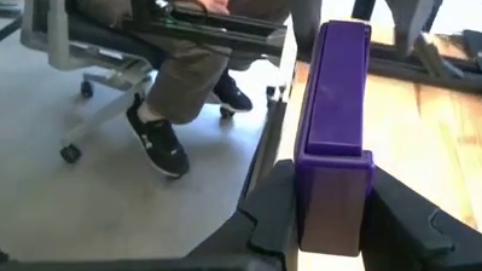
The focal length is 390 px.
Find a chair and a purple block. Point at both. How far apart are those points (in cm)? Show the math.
Chair: at (58, 1), depth ≈ 101.8 cm
Purple block: at (332, 186), depth ≈ 8.2 cm
Offset in the image plane ≈ 69.5 cm
Depth offset = 101.8 - 8.2 = 93.6 cm
Straight-line distance = √(offset in the image plane² + depth offset²) = √(69.5² + 93.6²) = 116.6 cm
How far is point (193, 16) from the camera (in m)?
0.65
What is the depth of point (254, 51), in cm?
62.0
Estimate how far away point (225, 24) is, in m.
0.65
